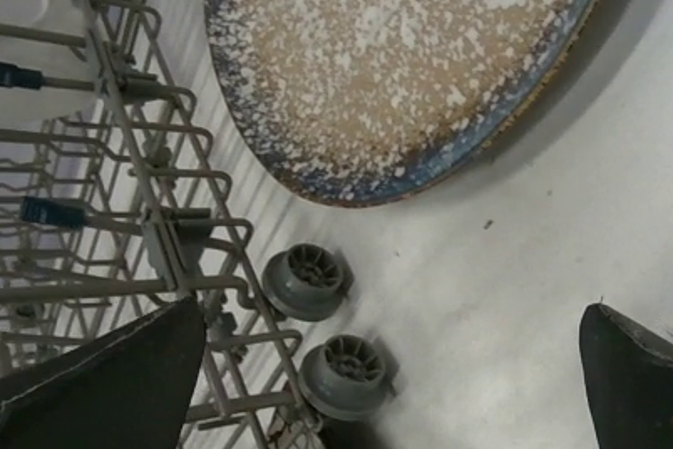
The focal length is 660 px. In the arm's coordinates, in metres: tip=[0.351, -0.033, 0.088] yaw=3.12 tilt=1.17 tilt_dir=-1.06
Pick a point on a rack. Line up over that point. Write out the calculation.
Rack: pixel (89, 218)
Going straight down, the gripper lands at: (588, 307)
Gap right in the picture ≈ -0.155 m
Gap up in the picture ≈ 0.030 m
Picture right, in the arm's axes = (cos(yaw), sin(yaw)) = (cos(3.12), sin(3.12)) = (-1.000, 0.022)
Picture up, in the arm's axes = (-sin(yaw), cos(yaw)) = (-0.022, -1.000)
Move = gap right × picture right + gap up × picture up = -0.155 × (-1.000, 0.022) + 0.030 × (-0.022, -1.000) = (0.154, -0.033) m
New position = tip + move = (0.351, -0.033) + (0.154, -0.033) = (0.505, -0.066) m
Length of the move = √(0.154² + (-0.033)²) = 0.157 m
Already lined up (within 0.02 m)? 0.157 ≥ 0.02, so no
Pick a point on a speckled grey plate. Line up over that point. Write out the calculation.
Speckled grey plate: pixel (421, 165)
Going straight down, the gripper lands at: (588, 307)
Gap right in the picture ≈ -0.054 m
Gap up in the picture ≈ 0.047 m
Picture right, in the arm's axes = (cos(yaw), sin(yaw)) = (cos(3.12), sin(3.12)) = (-1.000, 0.022)
Picture up, in the arm's axes = (-sin(yaw), cos(yaw)) = (-0.022, -1.000)
Move = gap right × picture right + gap up × picture up = -0.054 × (-1.000, 0.022) + 0.047 × (-0.022, -1.000) = (0.053, -0.048) m
New position = tip + move = (0.351, -0.033) + (0.053, -0.048) = (0.404, -0.081) m
Length of the move = √(0.053² + (-0.048)²) = 0.072 m
Already lined up (within 0.02 m)? 0.072 ≥ 0.02, so no
